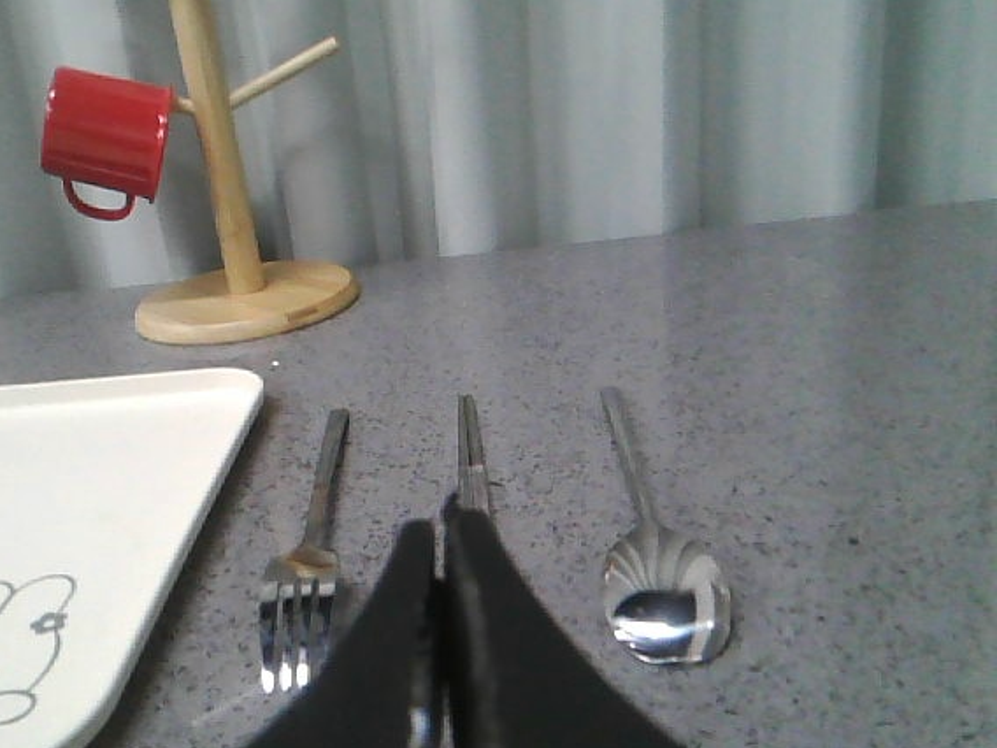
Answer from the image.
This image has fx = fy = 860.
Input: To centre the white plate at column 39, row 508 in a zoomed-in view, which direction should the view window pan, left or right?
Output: left
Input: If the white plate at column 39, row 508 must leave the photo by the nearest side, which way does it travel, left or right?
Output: left
